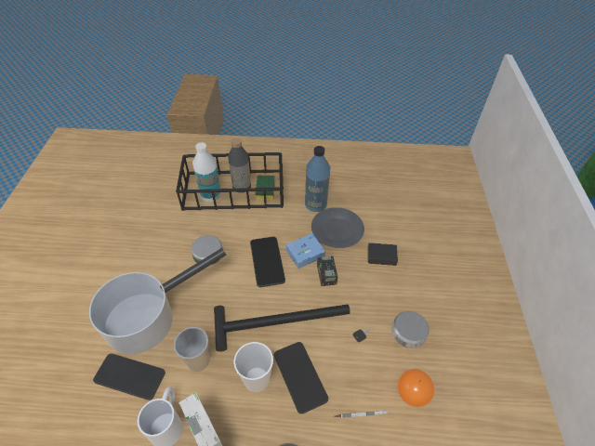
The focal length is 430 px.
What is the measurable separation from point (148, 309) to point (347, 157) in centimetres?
80.9

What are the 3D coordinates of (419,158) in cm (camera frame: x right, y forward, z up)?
(42.1, 147.5, 22.3)

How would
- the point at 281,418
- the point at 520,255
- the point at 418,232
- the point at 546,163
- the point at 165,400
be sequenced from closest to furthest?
the point at 165,400 < the point at 281,418 < the point at 546,163 < the point at 520,255 < the point at 418,232

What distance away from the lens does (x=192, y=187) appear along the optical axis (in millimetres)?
1371

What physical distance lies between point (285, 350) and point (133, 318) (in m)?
0.390

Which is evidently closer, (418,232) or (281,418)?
(281,418)

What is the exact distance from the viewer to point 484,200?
1.348m

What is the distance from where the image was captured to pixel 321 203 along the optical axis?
1280 millimetres

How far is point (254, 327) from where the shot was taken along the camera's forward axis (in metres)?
1.040

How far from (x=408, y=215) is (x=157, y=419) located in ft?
2.851

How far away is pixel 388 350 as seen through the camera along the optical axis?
102.0cm

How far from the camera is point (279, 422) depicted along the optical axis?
91.3 cm

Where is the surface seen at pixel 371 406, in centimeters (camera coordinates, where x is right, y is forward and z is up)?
(16.2, 93.6, -40.2)

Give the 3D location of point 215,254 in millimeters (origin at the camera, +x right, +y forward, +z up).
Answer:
(-202, 1050, -76)

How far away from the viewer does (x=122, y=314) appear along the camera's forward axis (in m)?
1.070

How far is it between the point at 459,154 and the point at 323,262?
69.9cm

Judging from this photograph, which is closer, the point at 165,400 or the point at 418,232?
the point at 165,400

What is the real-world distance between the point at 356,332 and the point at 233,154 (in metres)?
0.608

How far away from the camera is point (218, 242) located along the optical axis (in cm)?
118.3

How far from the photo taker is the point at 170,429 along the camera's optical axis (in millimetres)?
831

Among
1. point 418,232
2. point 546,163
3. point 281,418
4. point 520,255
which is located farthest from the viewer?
point 418,232

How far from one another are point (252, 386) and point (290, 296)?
268 mm

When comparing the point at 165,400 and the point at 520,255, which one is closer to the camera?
the point at 165,400
